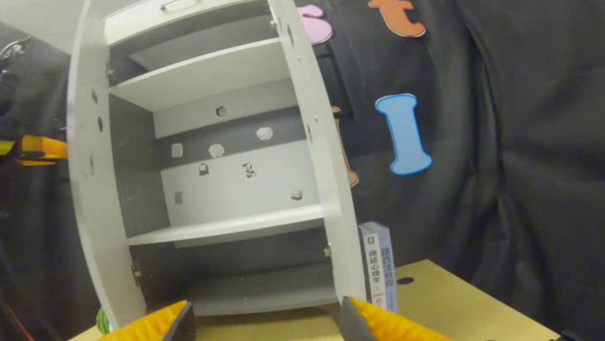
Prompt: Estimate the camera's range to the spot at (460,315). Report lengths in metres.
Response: 0.503 m

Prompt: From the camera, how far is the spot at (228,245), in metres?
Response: 0.834 m

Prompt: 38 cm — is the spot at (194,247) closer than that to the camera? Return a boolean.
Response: False

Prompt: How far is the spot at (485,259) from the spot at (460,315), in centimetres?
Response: 55.3 cm

